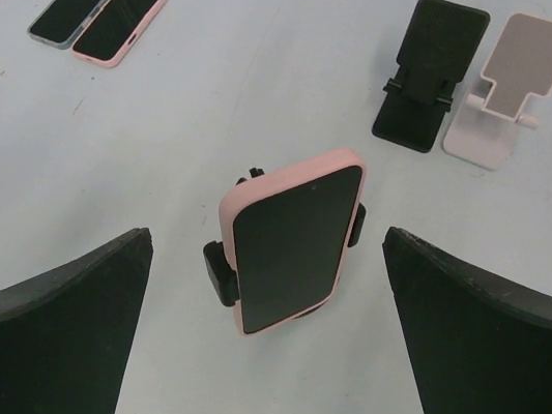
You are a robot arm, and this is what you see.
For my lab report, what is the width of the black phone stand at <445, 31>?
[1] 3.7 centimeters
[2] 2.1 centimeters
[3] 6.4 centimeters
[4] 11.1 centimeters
3
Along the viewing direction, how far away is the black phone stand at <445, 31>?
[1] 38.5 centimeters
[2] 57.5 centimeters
1
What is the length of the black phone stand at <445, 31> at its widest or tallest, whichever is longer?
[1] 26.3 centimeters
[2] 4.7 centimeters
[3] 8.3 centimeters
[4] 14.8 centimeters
4
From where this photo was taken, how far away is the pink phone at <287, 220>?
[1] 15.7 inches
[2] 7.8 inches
2
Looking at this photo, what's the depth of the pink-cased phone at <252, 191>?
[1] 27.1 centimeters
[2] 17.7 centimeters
2
